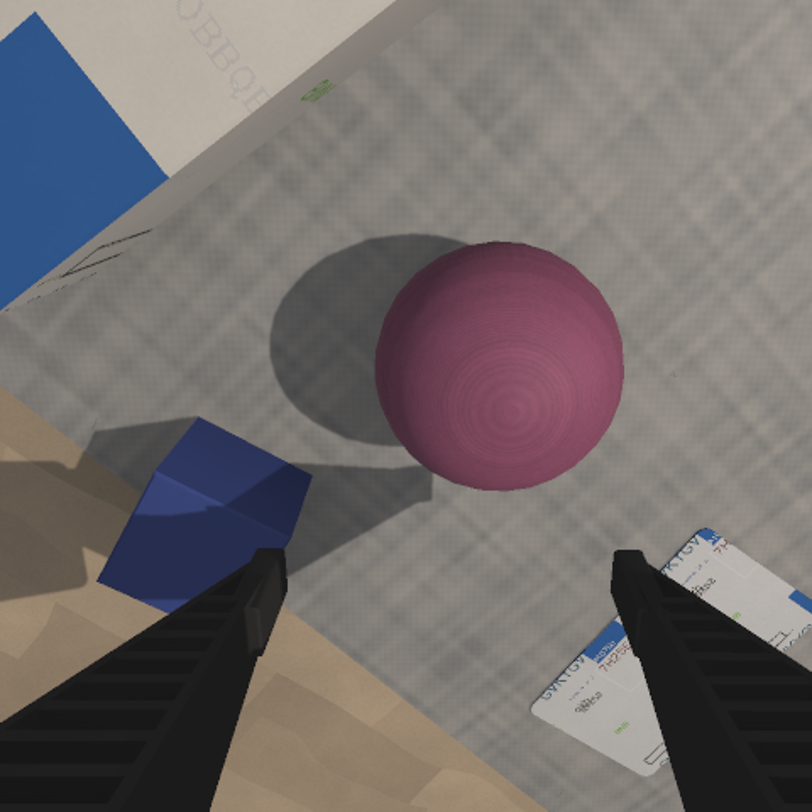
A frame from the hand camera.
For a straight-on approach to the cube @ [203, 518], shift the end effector 0.058 meters left and 0.001 meters up.
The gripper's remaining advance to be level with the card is 0.061 meters.
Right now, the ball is 0.045 meters from the gripper tips.
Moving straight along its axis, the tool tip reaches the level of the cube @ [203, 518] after 0.021 meters.
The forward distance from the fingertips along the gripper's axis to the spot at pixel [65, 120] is 0.006 meters.
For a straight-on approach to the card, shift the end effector 0.053 meters right and 0.079 meters down.
